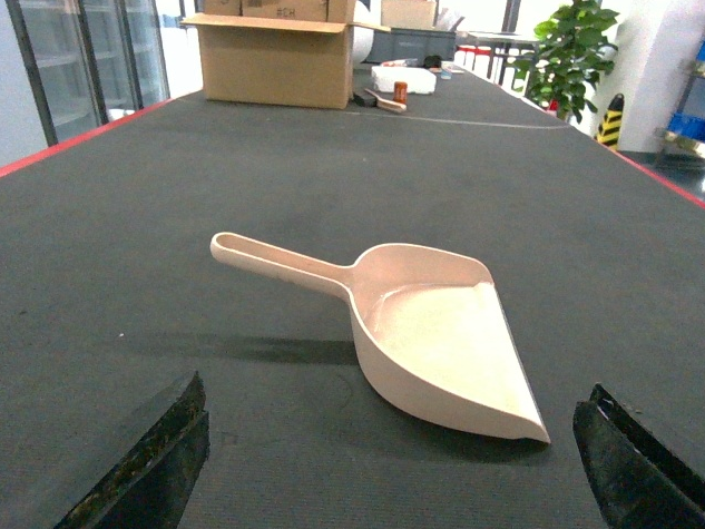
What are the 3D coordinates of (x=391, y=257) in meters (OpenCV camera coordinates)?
(0.041, -0.007, 0.467)

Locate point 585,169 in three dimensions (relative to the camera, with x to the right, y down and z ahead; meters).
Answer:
(0.505, -0.206, 0.955)

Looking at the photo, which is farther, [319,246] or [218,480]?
[319,246]

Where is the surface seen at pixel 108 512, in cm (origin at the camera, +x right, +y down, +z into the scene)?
(-3.7, 3.8, 6.7)

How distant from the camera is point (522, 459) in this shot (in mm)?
308

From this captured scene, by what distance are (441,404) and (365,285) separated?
0.500ft

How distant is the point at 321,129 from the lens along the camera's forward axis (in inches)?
49.85

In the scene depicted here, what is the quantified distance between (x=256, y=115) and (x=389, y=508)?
1304mm

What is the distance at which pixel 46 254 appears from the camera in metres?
0.55

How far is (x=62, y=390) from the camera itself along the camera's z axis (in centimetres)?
35.3

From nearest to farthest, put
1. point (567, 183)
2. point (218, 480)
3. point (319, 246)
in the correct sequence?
1. point (218, 480)
2. point (319, 246)
3. point (567, 183)

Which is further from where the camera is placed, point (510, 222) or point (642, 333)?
point (510, 222)

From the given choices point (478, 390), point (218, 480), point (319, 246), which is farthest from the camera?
point (319, 246)

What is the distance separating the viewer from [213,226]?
2.112 feet

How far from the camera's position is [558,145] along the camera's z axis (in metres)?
1.14

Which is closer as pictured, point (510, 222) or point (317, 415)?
point (317, 415)

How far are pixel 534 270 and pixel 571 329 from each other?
0.13 meters

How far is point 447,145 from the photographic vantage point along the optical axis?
1131mm

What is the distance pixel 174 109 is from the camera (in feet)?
4.46

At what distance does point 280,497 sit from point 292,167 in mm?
748

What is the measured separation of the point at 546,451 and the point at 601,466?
0.26 metres

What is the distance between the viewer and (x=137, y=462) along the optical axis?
2.98 inches

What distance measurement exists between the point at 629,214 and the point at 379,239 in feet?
1.48
